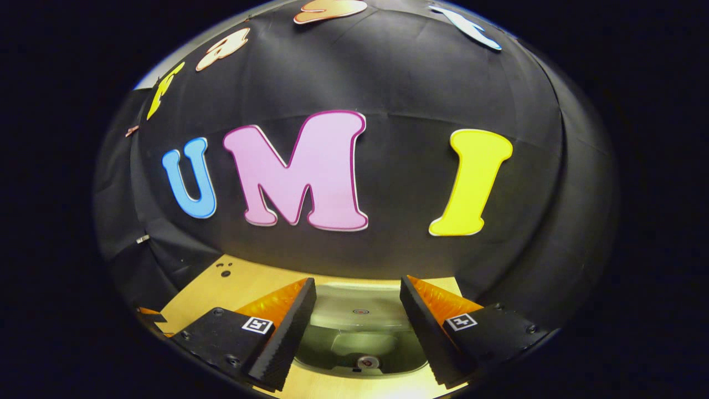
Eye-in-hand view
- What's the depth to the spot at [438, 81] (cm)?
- 22.4 centimetres
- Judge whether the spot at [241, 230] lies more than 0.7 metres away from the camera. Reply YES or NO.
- NO
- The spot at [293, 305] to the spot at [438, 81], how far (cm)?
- 41.3 centimetres
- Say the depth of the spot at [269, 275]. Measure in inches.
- 24.9 inches
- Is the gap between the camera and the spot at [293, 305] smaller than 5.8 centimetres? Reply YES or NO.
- NO
